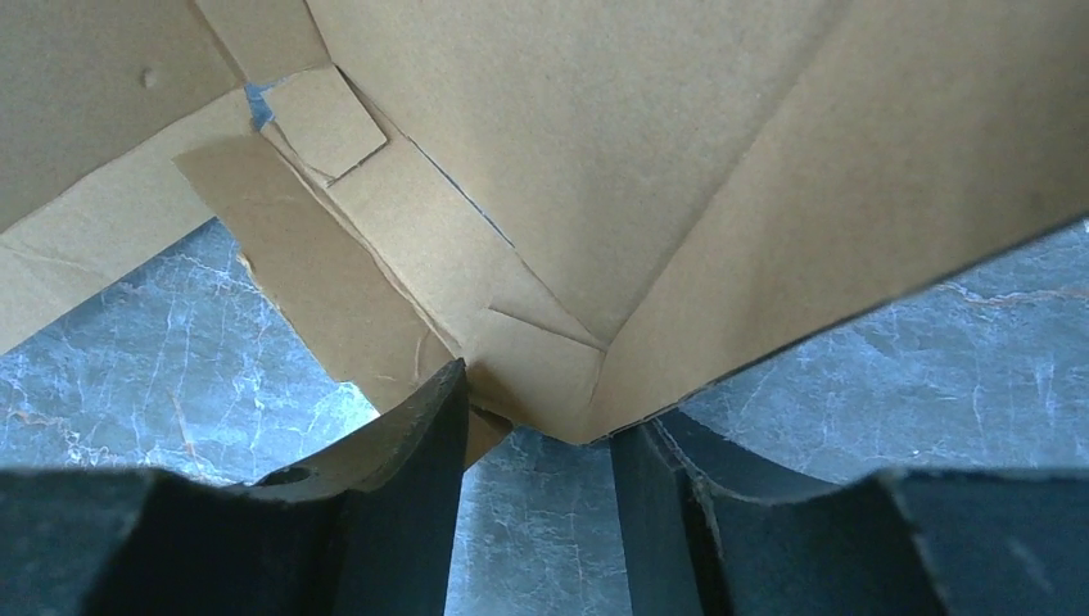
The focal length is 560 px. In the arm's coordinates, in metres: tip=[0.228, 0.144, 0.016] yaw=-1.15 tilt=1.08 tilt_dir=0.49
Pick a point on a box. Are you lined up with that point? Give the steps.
Box: pixel (583, 193)
Going straight down, the gripper lands at: (535, 372)
Gap right in the image ≈ 0.015 m
Gap up in the image ≈ 0.029 m
Image right, in the arm's axes = (cos(yaw), sin(yaw)) = (cos(-1.15), sin(-1.15)) = (0.408, -0.913)
Image up, in the arm's axes = (-sin(yaw), cos(yaw)) = (0.913, 0.408)
Move = gap right * image right + gap up * image up = 0.015 * (0.408, -0.913) + 0.029 * (0.913, 0.408) = (0.033, -0.002) m
Target = tip + move = (0.228, 0.144) + (0.033, -0.002) = (0.261, 0.142) m
Distance to move = sqrt(0.033^2 + (-0.002)^2) = 0.033 m
Lined up (within 0.02 m)? 0.033 >= 0.02, so no
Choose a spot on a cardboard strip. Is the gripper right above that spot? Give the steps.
Cardboard strip: pixel (130, 208)
Going straight down, the gripper lands at: (535, 372)
Gap right in the image ≈ -0.120 m
Gap up in the image ≈ 0.048 m
Image right, in the arm's axes = (cos(yaw), sin(yaw)) = (cos(-1.15), sin(-1.15)) = (0.408, -0.913)
Image up, in the arm's axes = (-sin(yaw), cos(yaw)) = (0.913, 0.408)
Move = gap right * image right + gap up * image up = -0.120 * (0.408, -0.913) + 0.048 * (0.913, 0.408) = (-0.005, 0.129) m
Target = tip + move = (0.228, 0.144) + (-0.005, 0.129) = (0.223, 0.273) m
Distance to move = sqrt((-0.005)^2 + 0.129^2) = 0.129 m
Lined up (within 0.02 m)? 0.129 >= 0.02, so no
